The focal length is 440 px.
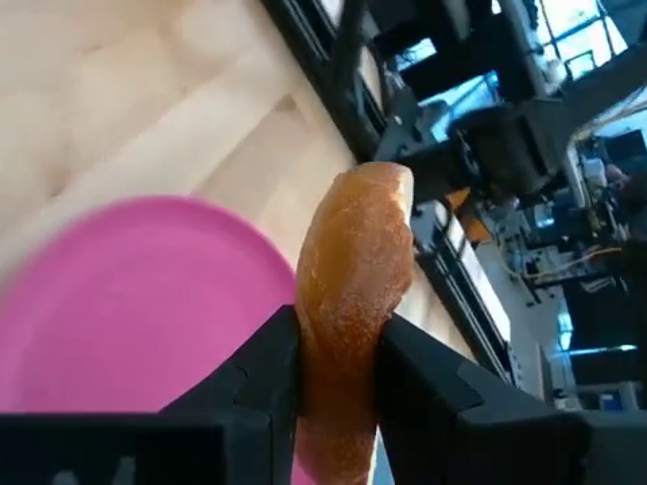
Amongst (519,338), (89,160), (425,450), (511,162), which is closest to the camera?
(425,450)

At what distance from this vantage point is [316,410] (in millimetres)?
93

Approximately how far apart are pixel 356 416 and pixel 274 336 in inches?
1.06

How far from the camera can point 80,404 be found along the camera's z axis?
17.1 centimetres

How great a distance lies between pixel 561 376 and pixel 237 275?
514.6 cm

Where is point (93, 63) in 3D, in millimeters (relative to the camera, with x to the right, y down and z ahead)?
(-124, -96, 228)

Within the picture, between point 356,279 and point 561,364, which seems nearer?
point 356,279

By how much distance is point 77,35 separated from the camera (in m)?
0.224

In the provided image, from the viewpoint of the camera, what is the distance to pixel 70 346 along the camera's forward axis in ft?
0.565

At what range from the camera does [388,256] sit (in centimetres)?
8.9

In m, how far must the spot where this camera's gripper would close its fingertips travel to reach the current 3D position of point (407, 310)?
0.370

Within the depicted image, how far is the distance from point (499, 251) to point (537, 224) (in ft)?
2.477

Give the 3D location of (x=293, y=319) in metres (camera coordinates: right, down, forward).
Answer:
(-0.007, 0.017, 0.094)

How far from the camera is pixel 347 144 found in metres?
0.447

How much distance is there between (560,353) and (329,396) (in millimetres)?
5313

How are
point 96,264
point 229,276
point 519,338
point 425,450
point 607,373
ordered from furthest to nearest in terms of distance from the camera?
1. point 607,373
2. point 519,338
3. point 229,276
4. point 96,264
5. point 425,450

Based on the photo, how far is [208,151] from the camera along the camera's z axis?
28.3 cm

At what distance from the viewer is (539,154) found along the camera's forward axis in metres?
0.404

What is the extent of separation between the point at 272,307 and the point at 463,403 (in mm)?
212

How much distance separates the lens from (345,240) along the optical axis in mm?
89

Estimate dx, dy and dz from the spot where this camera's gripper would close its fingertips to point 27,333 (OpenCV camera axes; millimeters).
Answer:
(-114, 14, 46)

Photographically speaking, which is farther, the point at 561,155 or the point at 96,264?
the point at 561,155

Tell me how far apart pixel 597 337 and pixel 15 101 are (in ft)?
18.173

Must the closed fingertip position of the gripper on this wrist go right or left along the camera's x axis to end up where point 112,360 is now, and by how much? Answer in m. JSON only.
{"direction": "left", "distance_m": 0.097}

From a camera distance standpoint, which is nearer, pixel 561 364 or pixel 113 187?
pixel 113 187

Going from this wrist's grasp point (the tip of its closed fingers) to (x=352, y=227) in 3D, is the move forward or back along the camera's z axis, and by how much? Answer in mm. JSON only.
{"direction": "back", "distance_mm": 20}

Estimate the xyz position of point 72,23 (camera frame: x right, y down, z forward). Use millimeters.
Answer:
(-133, -116, 222)
